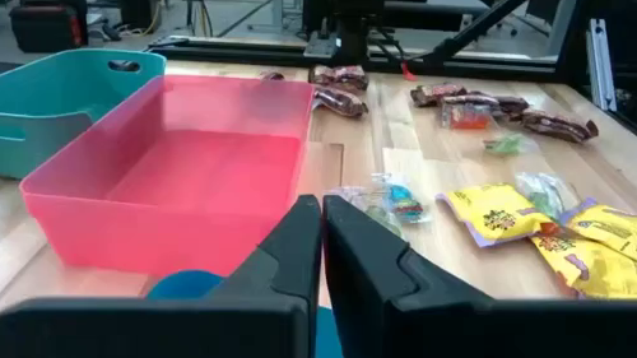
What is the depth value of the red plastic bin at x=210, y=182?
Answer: ~404 millimetres
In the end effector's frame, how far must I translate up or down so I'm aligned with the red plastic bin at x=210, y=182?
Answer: 121 millimetres down
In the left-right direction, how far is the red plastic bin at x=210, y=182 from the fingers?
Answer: 82 millimetres to the left
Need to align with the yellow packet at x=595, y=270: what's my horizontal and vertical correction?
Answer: 207 millimetres to the right / 127 millimetres down
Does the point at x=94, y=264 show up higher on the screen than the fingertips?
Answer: no
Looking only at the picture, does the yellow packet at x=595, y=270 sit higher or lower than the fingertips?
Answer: lower
